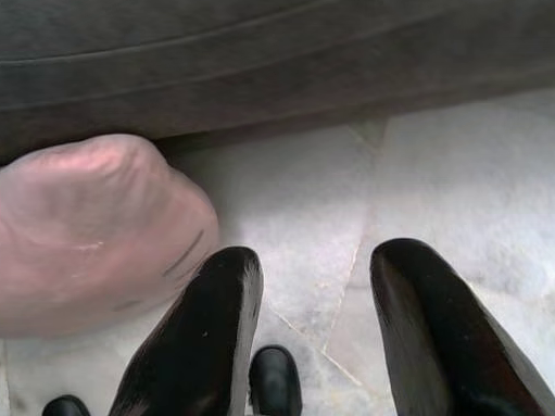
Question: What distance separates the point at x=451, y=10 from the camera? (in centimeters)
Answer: It's 31.7cm away.

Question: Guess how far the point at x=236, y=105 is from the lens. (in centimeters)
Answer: It's about 38.4cm away.

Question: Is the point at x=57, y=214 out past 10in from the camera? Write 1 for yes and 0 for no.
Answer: 1

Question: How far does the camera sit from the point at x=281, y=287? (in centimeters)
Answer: The point at x=281, y=287 sits about 65.9cm away.

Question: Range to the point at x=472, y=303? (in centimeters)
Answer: Its depth is about 7.1cm.

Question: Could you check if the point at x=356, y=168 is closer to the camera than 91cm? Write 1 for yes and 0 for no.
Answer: 1

